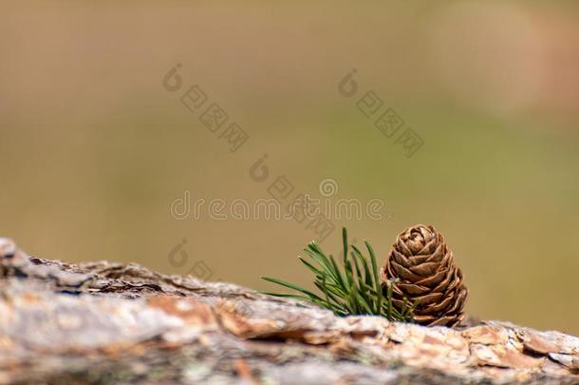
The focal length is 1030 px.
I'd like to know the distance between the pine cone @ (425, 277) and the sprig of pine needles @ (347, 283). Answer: 0.023 metres.
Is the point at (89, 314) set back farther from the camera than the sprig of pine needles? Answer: No.
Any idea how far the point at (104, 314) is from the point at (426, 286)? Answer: 0.100 metres.
